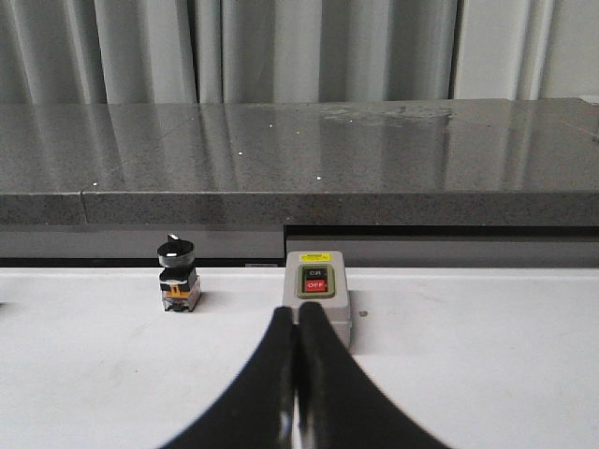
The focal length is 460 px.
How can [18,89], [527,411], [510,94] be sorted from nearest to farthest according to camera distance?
[527,411], [510,94], [18,89]

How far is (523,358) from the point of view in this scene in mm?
387

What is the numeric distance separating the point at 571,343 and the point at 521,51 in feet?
2.671

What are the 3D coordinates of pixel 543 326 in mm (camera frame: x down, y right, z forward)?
(104, 226, 426)

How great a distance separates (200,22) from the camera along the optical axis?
104.3 cm

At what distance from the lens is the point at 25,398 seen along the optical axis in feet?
1.183

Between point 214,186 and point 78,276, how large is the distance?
0.618 ft

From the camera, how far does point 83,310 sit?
47.0 centimetres

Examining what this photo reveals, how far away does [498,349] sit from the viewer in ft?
1.308

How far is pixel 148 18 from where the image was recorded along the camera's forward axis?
105.4cm

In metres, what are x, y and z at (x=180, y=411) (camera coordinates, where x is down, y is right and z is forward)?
(0.147, -0.086, 0.345)

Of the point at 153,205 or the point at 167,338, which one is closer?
the point at 167,338

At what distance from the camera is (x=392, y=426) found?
2.59 inches

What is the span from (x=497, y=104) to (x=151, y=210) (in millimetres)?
801

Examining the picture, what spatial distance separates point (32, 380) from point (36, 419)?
0.157 feet

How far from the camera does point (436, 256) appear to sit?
0.534 meters

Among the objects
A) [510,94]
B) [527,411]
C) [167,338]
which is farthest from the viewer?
[510,94]

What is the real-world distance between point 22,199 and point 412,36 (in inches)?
35.17

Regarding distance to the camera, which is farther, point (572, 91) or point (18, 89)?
point (18, 89)

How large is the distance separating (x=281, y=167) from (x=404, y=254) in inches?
7.39

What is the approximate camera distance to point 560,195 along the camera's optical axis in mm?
480

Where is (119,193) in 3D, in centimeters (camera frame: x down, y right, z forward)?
(-2.3, -19.5, 51.0)

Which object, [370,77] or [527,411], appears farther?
[370,77]
